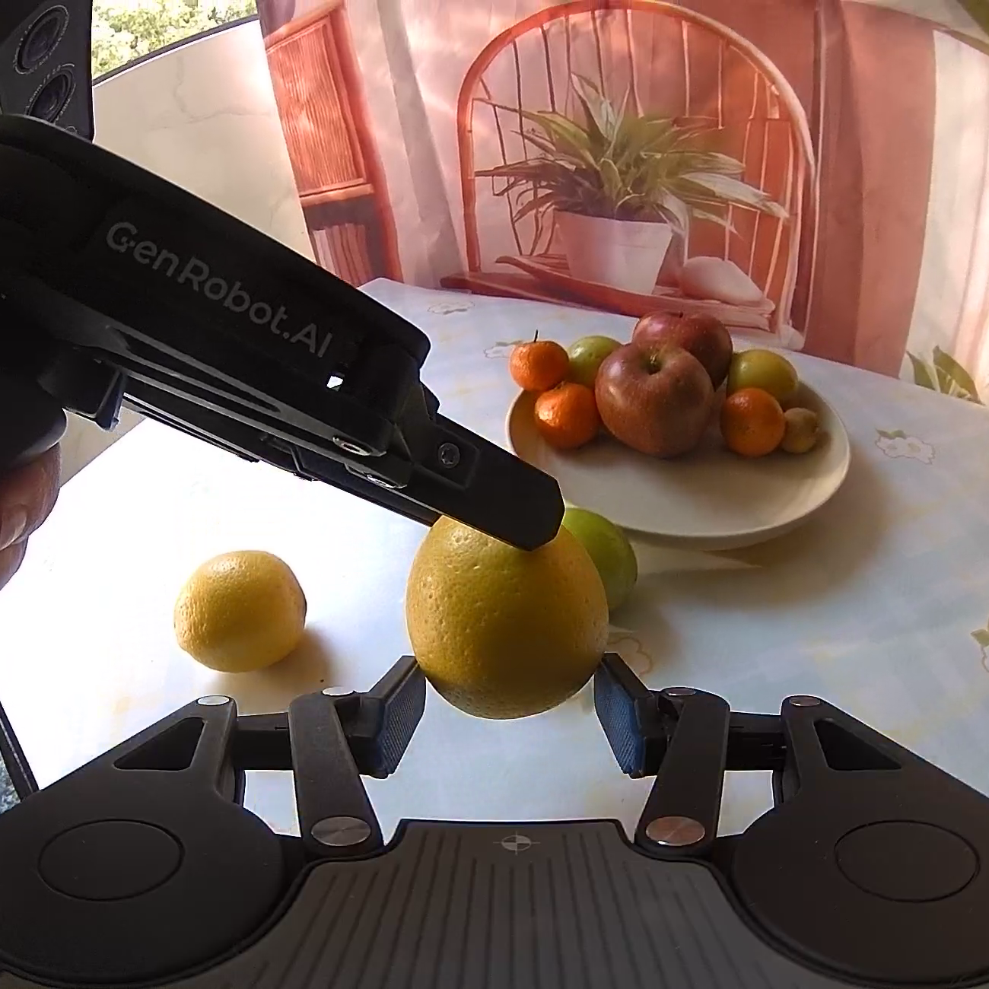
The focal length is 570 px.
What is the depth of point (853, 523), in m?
0.265
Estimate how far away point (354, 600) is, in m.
0.271
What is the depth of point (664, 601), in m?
0.247
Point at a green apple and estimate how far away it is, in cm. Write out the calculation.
Pixel: (609, 547)
Edge pixels: (582, 509), (629, 593)
Size in pixels = √((629 - 582)² + (593 - 509)²) = 96 px
Physical size ≈ 4.0 cm
Depth = focal length × physical size / size in pixels = 570 × 4.0 / 96 = 23.8 cm
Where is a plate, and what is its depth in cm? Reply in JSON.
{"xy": [702, 499], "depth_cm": 28.6}
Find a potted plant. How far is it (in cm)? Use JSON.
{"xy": [626, 179], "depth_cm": 49.9}
